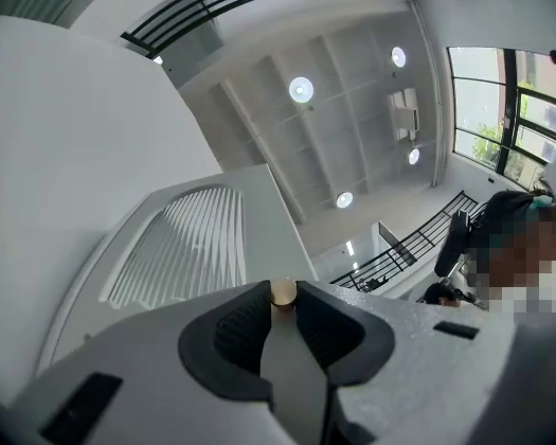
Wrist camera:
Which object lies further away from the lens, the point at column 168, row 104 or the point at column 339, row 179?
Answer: point at column 339, row 179
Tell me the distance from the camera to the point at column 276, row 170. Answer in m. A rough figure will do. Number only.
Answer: 4.5
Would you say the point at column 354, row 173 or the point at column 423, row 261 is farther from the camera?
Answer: point at column 354, row 173
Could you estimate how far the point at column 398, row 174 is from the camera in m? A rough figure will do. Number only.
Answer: 4.9
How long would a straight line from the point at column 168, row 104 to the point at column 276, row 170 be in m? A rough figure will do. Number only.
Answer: 3.6
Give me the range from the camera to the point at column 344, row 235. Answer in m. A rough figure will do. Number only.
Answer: 5.5
